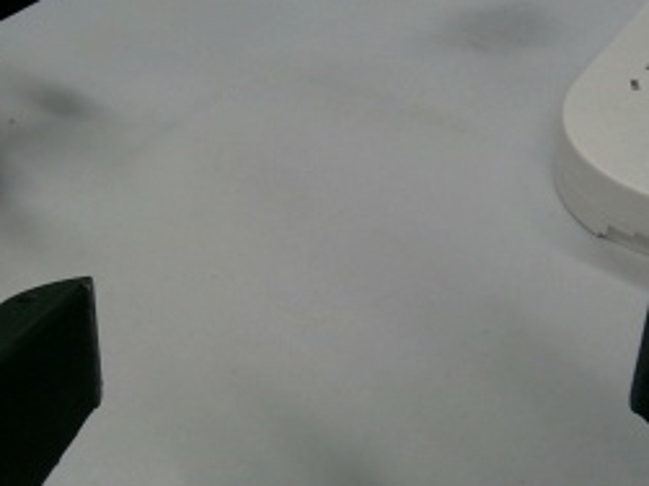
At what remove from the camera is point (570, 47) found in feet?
0.94

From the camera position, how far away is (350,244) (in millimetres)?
231

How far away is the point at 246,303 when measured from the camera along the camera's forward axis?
22.2cm

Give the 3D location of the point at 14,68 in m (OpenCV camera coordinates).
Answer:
(-0.237, -0.133, 0.421)

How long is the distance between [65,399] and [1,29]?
0.52 m

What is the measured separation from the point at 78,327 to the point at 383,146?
0.671 ft

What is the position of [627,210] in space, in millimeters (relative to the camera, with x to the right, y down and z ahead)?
(99, -11, 188)

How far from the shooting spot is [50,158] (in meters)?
0.32

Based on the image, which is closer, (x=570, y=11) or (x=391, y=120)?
(x=391, y=120)

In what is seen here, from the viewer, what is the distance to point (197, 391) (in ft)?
0.66

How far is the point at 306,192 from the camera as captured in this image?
0.26 m

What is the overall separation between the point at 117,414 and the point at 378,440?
0.10 meters

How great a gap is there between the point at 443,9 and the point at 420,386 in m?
0.24

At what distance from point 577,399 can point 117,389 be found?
0.522 feet

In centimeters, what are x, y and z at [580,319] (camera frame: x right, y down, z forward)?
(8.5, 2.5, 18.8)

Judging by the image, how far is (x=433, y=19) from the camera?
0.33 metres

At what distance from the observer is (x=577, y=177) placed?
0.20m

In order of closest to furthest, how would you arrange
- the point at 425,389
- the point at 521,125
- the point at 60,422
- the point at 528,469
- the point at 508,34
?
the point at 60,422 → the point at 528,469 → the point at 425,389 → the point at 521,125 → the point at 508,34

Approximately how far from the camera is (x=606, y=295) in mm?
191

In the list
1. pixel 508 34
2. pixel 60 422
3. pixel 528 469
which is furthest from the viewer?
pixel 508 34

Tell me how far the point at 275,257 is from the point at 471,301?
8.2 cm

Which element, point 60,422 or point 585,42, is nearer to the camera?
point 60,422

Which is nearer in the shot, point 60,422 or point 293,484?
point 60,422
